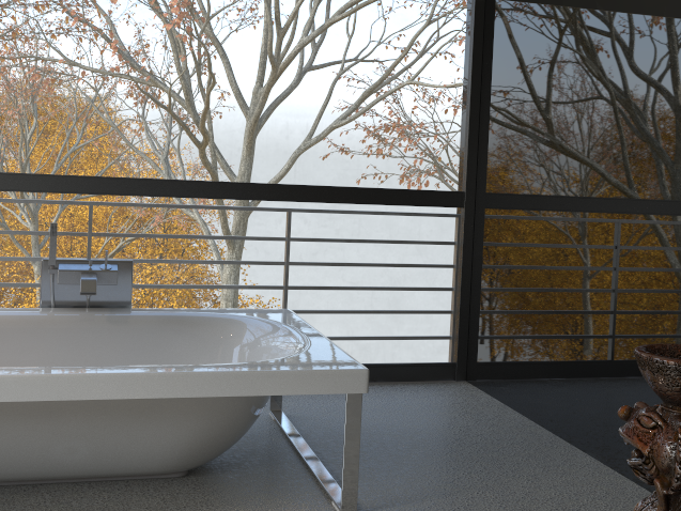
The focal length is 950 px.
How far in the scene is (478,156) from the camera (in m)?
5.33

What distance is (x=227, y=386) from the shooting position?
3.17 meters

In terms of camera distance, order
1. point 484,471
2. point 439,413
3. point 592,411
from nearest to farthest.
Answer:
point 484,471
point 592,411
point 439,413

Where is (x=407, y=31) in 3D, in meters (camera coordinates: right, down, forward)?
(0.54, -1.79, 7.46)

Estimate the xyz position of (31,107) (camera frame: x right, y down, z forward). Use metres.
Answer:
(-11.62, -5.58, 35.75)

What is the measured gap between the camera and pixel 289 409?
468 centimetres

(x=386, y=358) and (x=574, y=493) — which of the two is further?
(x=386, y=358)

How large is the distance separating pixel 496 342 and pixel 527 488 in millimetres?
1454

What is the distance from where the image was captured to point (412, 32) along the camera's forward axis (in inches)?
291

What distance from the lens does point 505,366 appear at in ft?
16.3

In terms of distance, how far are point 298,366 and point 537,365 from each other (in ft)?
5.64

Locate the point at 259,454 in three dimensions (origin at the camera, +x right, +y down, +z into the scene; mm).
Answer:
(-330, 811, 3959)

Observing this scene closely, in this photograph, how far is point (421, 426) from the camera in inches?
177

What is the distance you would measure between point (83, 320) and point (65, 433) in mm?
916

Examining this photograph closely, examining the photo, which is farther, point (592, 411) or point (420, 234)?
point (420, 234)

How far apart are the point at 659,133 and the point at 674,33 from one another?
38 centimetres

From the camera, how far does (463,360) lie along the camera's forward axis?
5.45 m

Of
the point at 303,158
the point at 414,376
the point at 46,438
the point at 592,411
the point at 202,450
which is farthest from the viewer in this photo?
the point at 303,158

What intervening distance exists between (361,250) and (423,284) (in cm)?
61

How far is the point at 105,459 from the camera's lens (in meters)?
3.44

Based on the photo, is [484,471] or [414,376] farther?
[414,376]

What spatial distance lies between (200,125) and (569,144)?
12745 mm

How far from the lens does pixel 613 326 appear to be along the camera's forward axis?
395 centimetres
